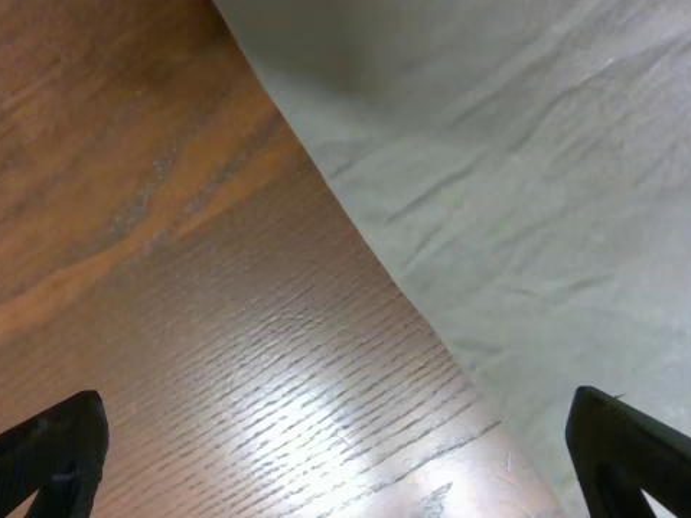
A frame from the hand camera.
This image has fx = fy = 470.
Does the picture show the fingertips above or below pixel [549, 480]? Above
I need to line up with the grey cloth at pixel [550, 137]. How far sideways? Right by 8.8 centimeters
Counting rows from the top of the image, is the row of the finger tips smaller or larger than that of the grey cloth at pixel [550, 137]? Larger
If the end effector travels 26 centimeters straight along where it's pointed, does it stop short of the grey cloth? No
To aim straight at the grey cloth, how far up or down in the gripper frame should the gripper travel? Up by 3.6 centimeters
